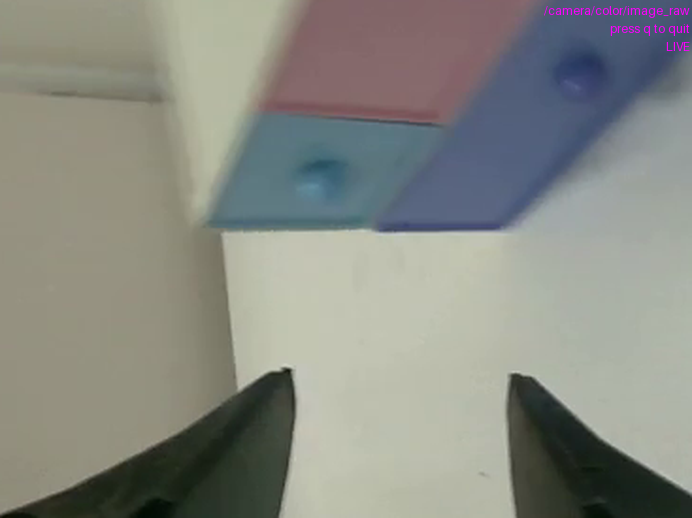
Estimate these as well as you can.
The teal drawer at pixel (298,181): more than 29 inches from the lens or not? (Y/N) N
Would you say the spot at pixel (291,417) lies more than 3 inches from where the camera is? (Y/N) Y
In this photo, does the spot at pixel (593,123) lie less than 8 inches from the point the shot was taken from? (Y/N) N
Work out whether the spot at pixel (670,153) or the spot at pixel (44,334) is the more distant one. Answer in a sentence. Of the spot at pixel (670,153) and the spot at pixel (44,334), the more remote from the camera is the spot at pixel (44,334).
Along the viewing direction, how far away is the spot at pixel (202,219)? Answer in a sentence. In this image, the depth of the spot at pixel (202,219) is roughly 12.2 inches.
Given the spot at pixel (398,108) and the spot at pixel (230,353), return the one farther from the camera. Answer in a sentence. When the spot at pixel (398,108) and the spot at pixel (230,353) are compared by camera distance, the farther is the spot at pixel (230,353).
